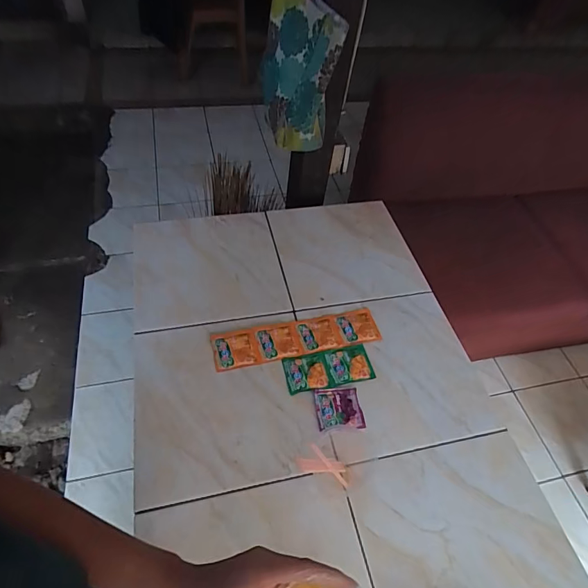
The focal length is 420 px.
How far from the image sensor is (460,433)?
68.4 cm

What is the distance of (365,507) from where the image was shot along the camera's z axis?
0.592 m

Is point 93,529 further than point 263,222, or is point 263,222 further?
point 263,222

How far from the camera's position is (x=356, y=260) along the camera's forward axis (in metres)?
0.889

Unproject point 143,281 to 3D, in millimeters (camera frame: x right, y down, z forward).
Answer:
(-304, -24, 838)

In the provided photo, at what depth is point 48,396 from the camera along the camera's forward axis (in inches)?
55.77

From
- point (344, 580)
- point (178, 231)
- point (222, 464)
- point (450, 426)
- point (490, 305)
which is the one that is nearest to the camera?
point (344, 580)

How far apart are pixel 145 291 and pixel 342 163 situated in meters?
0.564

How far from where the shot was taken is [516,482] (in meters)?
0.638

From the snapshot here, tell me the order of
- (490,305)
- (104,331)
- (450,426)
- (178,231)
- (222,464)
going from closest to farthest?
(222,464) < (450,426) < (178,231) < (490,305) < (104,331)

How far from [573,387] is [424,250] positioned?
2.659 feet

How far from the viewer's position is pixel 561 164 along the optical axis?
1580mm

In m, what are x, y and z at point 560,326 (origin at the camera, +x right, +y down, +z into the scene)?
(0.866, 0.105, 1.352)

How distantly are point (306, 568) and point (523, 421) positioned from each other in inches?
53.33

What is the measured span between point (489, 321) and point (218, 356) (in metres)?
0.892

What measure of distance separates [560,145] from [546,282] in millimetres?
602

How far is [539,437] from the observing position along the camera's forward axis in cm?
138.3

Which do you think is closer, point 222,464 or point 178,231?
point 222,464

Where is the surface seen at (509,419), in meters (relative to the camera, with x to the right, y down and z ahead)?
(0.734, 0.427, 1.414)

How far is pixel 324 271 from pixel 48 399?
1.121 meters

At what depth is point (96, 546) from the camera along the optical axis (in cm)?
33.4

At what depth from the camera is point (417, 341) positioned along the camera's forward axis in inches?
30.75
